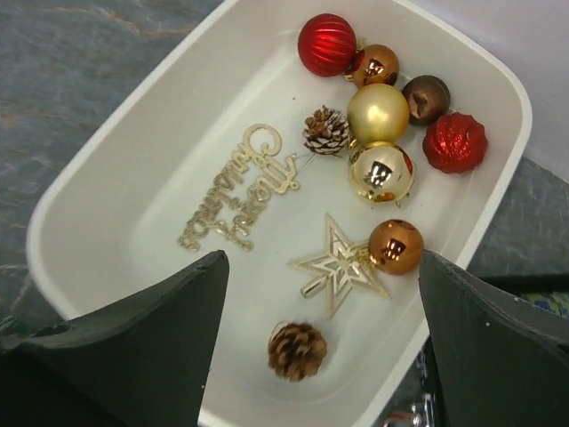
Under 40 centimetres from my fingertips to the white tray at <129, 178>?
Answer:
Yep
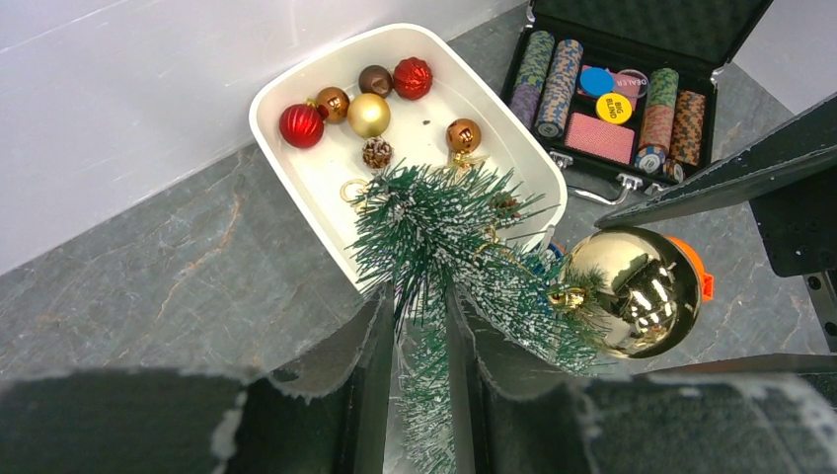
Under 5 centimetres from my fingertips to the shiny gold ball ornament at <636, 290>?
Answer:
Nope
